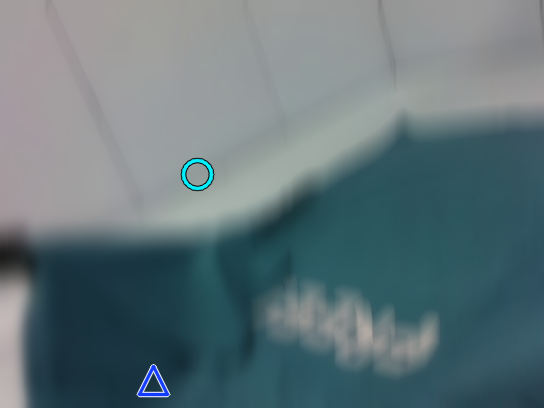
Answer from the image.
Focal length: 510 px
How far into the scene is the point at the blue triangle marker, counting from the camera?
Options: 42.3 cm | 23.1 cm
42.3 cm
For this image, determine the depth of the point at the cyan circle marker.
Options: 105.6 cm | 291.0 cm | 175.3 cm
105.6 cm
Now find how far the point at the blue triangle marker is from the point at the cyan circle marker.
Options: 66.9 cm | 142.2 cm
66.9 cm
